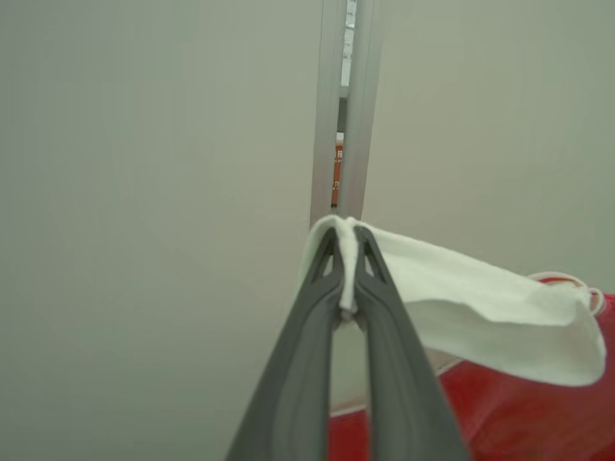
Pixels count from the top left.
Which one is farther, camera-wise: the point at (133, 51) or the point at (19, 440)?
point at (19, 440)
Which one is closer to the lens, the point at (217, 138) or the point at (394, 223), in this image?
point at (217, 138)
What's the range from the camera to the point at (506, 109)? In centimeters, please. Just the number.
44.7
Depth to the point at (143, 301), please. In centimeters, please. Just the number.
43.3
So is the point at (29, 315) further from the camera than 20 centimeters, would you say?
yep
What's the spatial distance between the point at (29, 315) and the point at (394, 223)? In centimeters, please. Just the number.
49.7
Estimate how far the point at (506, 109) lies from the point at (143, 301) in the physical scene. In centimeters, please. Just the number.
59.5
